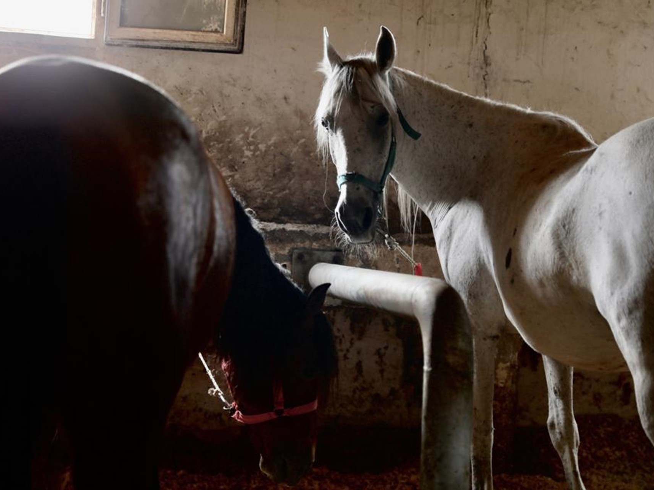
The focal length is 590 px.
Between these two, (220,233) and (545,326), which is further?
(545,326)

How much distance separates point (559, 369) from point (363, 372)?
1.13 metres

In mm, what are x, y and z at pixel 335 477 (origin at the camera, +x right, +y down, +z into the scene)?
(41, 1139, 2900)

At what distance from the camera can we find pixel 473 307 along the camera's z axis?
2155 millimetres

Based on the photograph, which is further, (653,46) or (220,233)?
(653,46)

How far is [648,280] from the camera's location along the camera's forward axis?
133cm

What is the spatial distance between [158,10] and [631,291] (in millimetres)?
2666

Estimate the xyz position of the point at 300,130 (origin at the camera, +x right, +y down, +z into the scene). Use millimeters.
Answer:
(-147, -630, 3257)

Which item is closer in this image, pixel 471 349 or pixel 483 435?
pixel 471 349

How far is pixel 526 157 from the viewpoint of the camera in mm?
2129

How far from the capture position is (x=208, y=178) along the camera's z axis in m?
1.02

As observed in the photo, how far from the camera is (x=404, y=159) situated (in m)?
2.44

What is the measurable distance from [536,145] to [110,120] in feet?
5.55

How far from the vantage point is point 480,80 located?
3279 mm

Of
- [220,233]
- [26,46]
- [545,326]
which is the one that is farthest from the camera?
[26,46]

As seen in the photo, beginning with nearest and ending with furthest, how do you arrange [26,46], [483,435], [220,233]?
[220,233] → [483,435] → [26,46]

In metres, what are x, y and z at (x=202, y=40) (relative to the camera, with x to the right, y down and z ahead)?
(-0.66, -1.08, 3.13)

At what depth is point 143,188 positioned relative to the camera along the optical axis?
849mm

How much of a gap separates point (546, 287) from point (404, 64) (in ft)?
6.28

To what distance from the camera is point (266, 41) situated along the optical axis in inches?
125

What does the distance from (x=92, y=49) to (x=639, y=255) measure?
9.09ft

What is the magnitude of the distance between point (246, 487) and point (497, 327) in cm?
142

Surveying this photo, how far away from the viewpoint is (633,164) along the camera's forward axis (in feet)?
4.64
